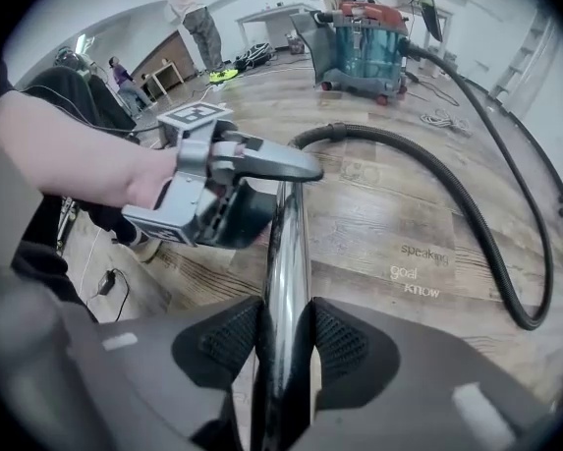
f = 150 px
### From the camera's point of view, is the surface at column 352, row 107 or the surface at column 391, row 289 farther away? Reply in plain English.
Between the surface at column 391, row 289 and the surface at column 352, row 107, the one lying at greater depth is the surface at column 352, row 107.

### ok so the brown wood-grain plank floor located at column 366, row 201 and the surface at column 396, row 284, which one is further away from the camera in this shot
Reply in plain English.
Comparing the brown wood-grain plank floor located at column 366, row 201 with the surface at column 396, row 284, the object at greater depth is the brown wood-grain plank floor located at column 366, row 201.

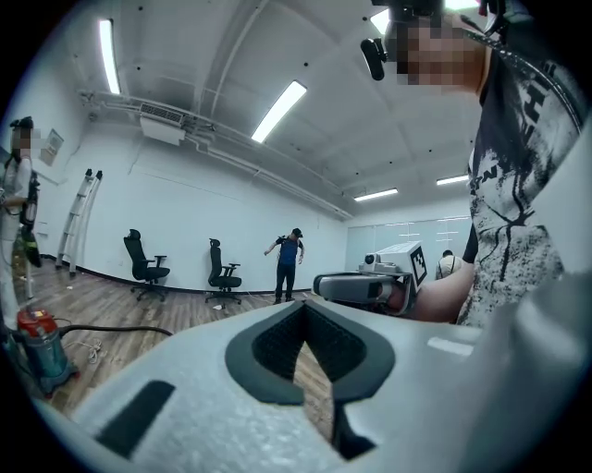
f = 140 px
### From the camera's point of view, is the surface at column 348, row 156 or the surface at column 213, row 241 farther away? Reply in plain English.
Between the surface at column 213, row 241 and the surface at column 348, row 156, the one lying at greater depth is the surface at column 348, row 156.

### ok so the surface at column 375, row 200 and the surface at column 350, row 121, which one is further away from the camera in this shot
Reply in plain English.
Comparing the surface at column 375, row 200 with the surface at column 350, row 121, the object at greater depth is the surface at column 375, row 200.

